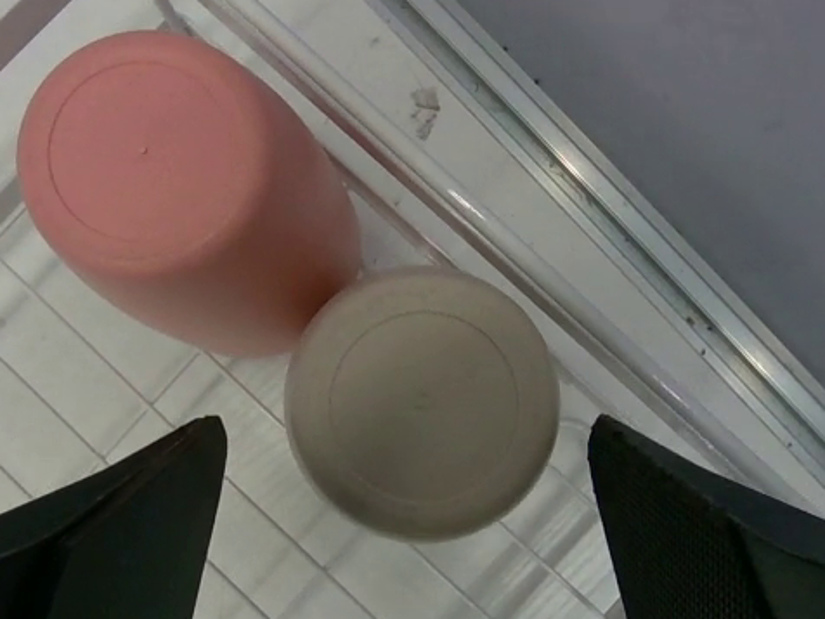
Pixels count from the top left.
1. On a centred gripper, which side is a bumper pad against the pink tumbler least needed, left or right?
right
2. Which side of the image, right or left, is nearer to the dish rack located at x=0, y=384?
left
